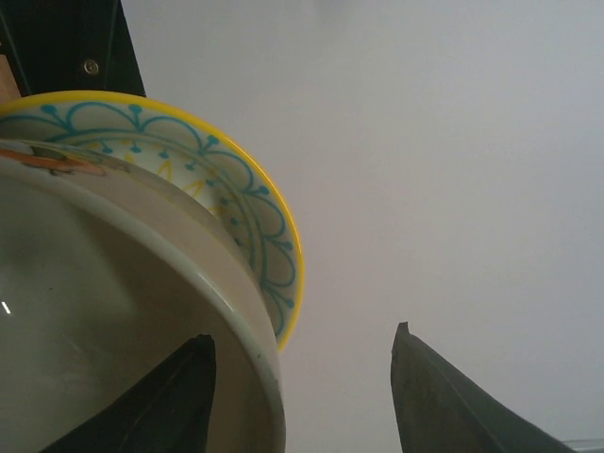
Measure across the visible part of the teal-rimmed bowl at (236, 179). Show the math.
True span: about 10.3 cm
Edges: (55, 92), (303, 279)
Span in pixels = sqrt((303 - 55)^2 + (279 - 92)^2) = 311 px
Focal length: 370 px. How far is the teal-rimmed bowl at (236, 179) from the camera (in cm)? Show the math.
Depth = focal length * true span / span in pixels = 370 * 10.3 / 311 = 12.3 cm
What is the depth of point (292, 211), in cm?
29.8
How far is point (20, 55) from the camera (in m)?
0.147
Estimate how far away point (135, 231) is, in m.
0.071
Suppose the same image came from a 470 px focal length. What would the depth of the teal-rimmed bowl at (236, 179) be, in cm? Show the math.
Depth = focal length * true span / span in pixels = 470 * 10.3 / 311 = 15.6 cm
